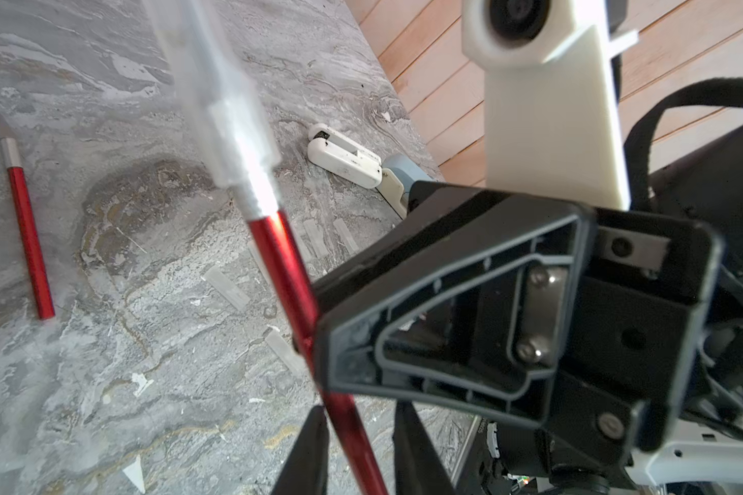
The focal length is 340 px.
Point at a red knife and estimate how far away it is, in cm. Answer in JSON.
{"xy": [6, 136], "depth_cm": 22.2}
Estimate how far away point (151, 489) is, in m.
0.209
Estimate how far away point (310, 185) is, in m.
0.387
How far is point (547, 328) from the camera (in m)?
0.095
